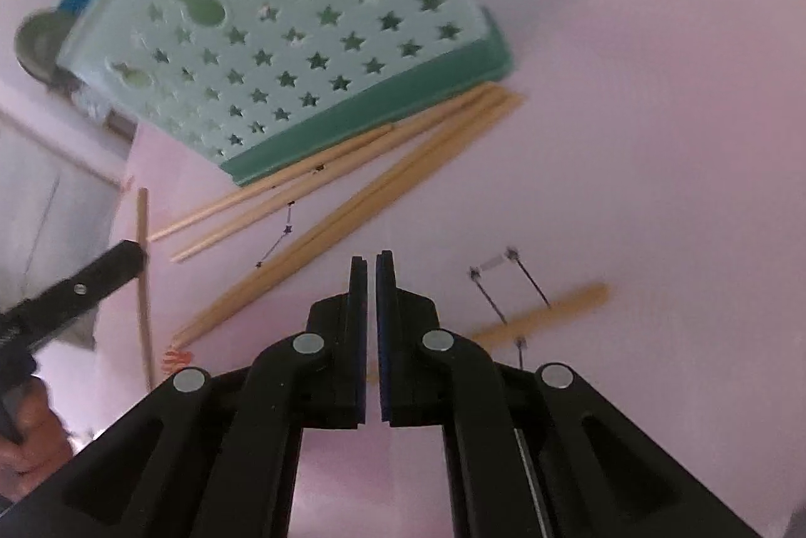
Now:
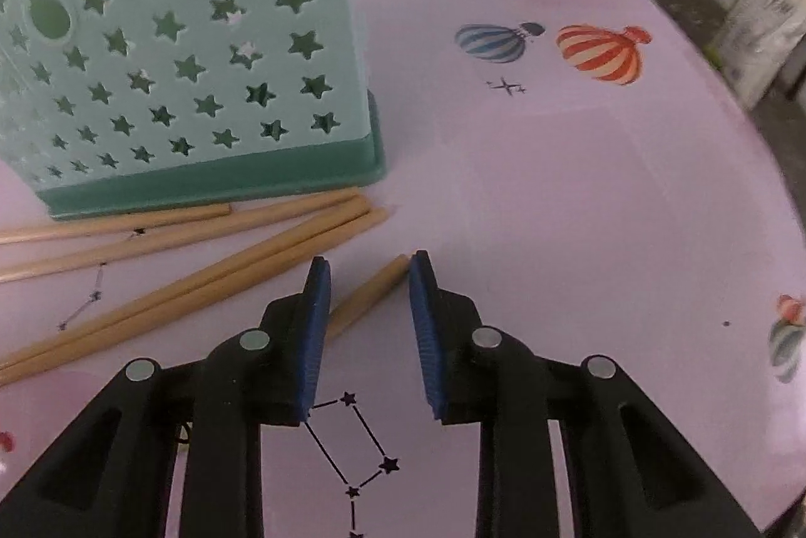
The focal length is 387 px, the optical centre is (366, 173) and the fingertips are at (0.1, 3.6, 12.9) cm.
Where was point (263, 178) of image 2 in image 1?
[413, 93]
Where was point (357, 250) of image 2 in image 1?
[503, 132]
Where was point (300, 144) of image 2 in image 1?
[434, 55]
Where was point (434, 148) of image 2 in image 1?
[551, 36]
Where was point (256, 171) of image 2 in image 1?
[406, 89]
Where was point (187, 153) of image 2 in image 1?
[346, 87]
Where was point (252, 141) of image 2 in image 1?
[396, 63]
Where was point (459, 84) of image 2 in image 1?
out of view
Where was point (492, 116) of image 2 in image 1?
out of view
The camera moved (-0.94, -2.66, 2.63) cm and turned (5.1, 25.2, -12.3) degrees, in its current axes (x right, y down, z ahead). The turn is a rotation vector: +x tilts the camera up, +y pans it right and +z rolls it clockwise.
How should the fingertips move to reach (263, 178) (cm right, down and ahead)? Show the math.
Match in image 1: (413, 93)
Lens distortion: small
With the camera's turn undone = (413, 93) rotated by (-5.1, -25.2, 12.3) degrees = (253, 120)
Parallax in y = 120 - 178 = -58 px
Pixels from centre = 120 - 173 = -53 px
Depth = (focal length × move down - pixels from centre × move ahead) / parallax = (387 × (-2.66) - (-53) × 2.63) / (-58) = (-1029.42 - (-139.39)) / (-58) = -890.03 / (-58) = 15.3 cm
Right of the camera = (x - centre x) × depth / focal length = (263 - 366) × 15.3 / 387 = -4.1 cm
Down from the camera = (y - centre y) × depth / focal length = (178 - 173) × 15.3 / 387 = 0.2 cm
From the fingertips = (right, down, depth) - fingertips = (-4.1, 0.2, 15.3) - (0.1, 3.6, 12.9) = (-4.2, -3.4, 2.4) cm
Between the fingers? no
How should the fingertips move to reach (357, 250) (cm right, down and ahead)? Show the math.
Match in image 1: (503, 132)
Lens distortion: small
With the camera's turn undone = (503, 132) rotated by (-5.1, -25.2, 12.3) degrees = (330, 179)
Parallax in y = 179 - 250 = -71 px
Pixels from centre = 179 - 173 = 6 px
Depth = (focal length × move down - pixels from centre × move ahead) / parallax = (387 × (-2.66) - 6 × 2.63) / (-71) = (-1029.42 - 15.78) / (-71) = -1045.2 / (-71) = 14.7 cm
Right of the camera = (x - centre x) × depth / focal length = (357 - 366) × 14.7 / 387 = -0.3 cm
Down from the camera = (y - centre y) × depth / focal length = (250 - 173) × 14.7 / 387 = 2.9 cm
From the fingertips = (right, down, depth) - fingertips = (-0.3, 2.9, 14.7) - (0.1, 3.6, 12.9) = (-0.4, -0.7, 1.8) cm
Between the fingers? no
